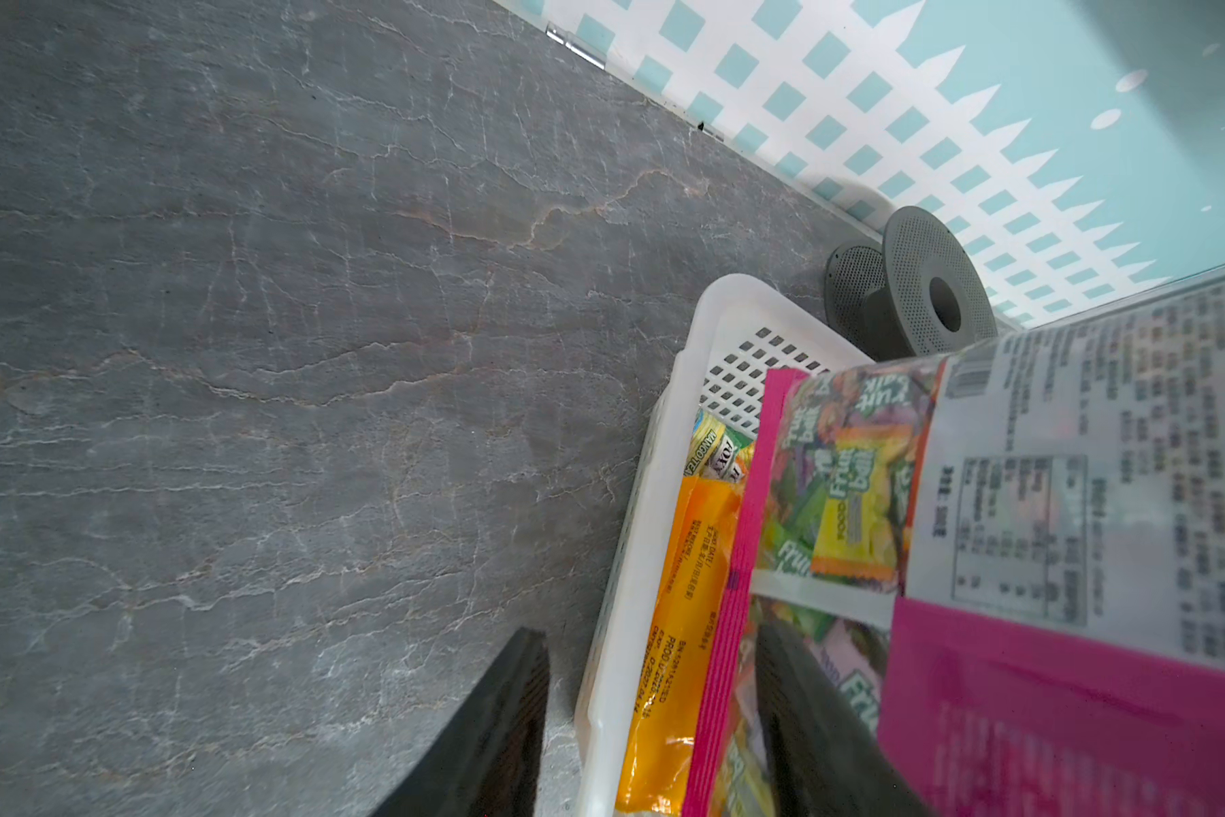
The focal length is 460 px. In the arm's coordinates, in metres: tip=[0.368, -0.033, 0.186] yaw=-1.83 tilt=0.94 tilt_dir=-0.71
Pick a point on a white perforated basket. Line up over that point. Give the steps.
White perforated basket: at (750, 333)
Where the gripper would land: (476, 607)
Error right in the picture: about 0.115 m
Error up in the picture: about 0.134 m
Picture right, in the arm's axes = (cos(yaw), sin(yaw)) = (cos(-1.83), sin(-1.83)) = (-0.256, -0.967)
Picture up, in the arm's axes = (-sin(yaw), cos(yaw)) = (0.967, -0.256)
Move = error right * picture right + error up * picture up = 0.115 * (-0.256, -0.967) + 0.134 * (0.967, -0.256) = (0.100, -0.146) m
New position = tip + move = (0.368, -0.033) + (0.100, -0.146) = (0.468, -0.179) m
Distance to move = sqrt(0.100^2 + (-0.146)^2) = 0.177 m
Already lined up (within 0.02 m)? 0.177 >= 0.02, so no
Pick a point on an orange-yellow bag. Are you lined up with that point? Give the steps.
Orange-yellow bag: at (660, 747)
Where the gripper would land: (476, 607)
Error right in the picture: about 0.086 m
Error up in the picture: about -0.060 m
Picture right, in the arm's axes = (cos(yaw), sin(yaw)) = (cos(-1.83), sin(-1.83)) = (-0.256, -0.967)
Picture up, in the arm's axes = (-sin(yaw), cos(yaw)) = (0.967, -0.256)
Move = error right * picture right + error up * picture up = 0.086 * (-0.256, -0.967) + (-0.060) * (0.967, -0.256) = (-0.080, -0.068) m
New position = tip + move = (0.368, -0.033) + (-0.080, -0.068) = (0.288, -0.101) m
Distance to move = sqrt((-0.080)^2 + (-0.068)^2) = 0.105 m
Lined up (within 0.02 m)? 0.105 >= 0.02, so no
